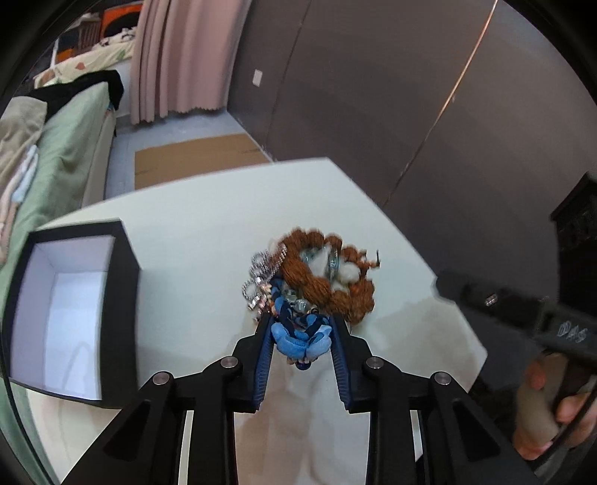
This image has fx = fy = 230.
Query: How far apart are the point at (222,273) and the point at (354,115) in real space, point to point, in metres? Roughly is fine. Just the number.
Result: 0.70
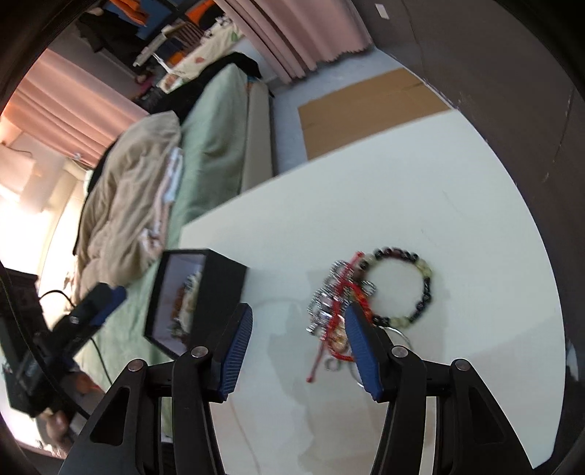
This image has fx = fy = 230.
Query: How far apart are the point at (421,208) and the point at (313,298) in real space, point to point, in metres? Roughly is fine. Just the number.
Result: 0.12
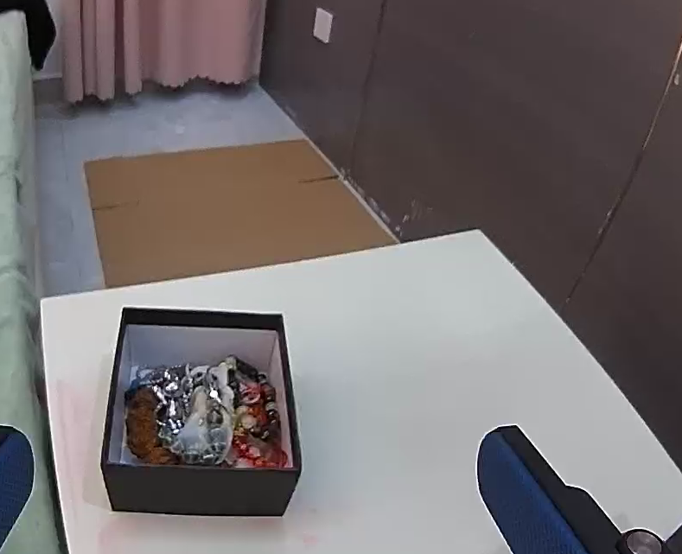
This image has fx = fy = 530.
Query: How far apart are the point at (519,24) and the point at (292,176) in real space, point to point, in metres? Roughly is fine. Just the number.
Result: 0.78
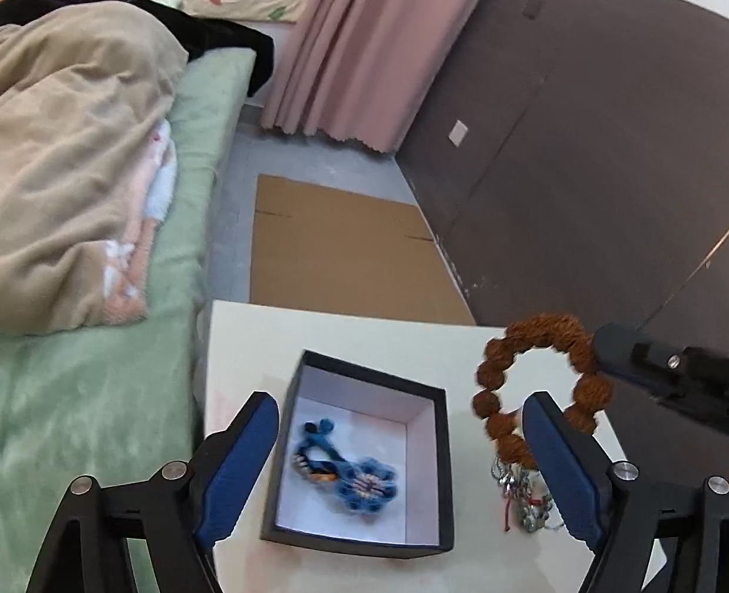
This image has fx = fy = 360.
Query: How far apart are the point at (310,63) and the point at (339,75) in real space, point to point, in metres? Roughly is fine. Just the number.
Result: 0.16
